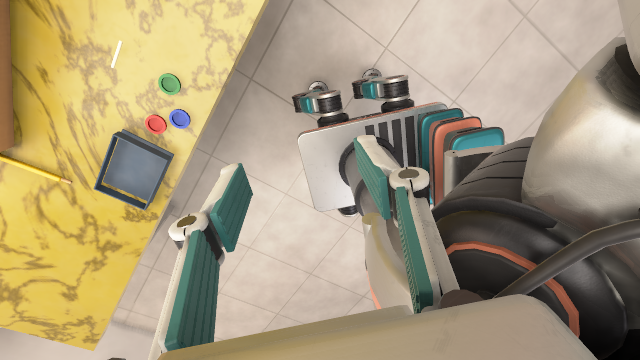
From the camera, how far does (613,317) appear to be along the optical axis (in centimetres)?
11.4

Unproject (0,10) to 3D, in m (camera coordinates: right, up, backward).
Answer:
(-0.580, 0.308, -0.518)

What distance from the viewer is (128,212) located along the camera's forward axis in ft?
2.469

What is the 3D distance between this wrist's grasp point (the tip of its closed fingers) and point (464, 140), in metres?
0.582

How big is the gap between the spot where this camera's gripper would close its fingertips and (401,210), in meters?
0.079

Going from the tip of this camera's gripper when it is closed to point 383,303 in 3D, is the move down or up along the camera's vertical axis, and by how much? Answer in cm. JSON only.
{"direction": "down", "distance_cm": 6.8}

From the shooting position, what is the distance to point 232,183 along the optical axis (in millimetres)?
160

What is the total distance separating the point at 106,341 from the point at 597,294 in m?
2.538

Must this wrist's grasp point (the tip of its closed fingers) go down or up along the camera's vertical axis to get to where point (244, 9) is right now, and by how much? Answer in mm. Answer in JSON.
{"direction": "up", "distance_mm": 335}

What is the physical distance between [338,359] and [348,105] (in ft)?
4.692

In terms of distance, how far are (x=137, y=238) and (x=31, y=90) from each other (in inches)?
16.22

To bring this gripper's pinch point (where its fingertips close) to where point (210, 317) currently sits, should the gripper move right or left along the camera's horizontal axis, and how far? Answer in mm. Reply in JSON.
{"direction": "left", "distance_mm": 29}

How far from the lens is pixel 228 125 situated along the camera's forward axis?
1418 millimetres

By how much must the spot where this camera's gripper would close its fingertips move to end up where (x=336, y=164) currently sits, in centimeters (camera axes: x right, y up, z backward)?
(6.5, 5.0, -77.1)

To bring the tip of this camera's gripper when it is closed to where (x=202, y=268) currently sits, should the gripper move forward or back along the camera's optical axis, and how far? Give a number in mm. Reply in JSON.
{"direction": "back", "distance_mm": 61}

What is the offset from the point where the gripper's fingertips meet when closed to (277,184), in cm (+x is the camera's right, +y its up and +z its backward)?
(-22.6, -2.6, -141.6)

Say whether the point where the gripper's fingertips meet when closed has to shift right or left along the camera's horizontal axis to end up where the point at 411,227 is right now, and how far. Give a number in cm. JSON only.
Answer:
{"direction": "right", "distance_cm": 4.2}

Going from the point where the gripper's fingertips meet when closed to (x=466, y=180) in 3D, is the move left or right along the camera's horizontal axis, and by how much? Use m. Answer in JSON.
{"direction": "right", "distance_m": 0.099}

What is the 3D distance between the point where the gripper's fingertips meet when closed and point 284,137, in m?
1.323

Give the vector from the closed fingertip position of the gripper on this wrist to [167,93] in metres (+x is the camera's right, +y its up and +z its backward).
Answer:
(-0.319, 0.186, -0.445)
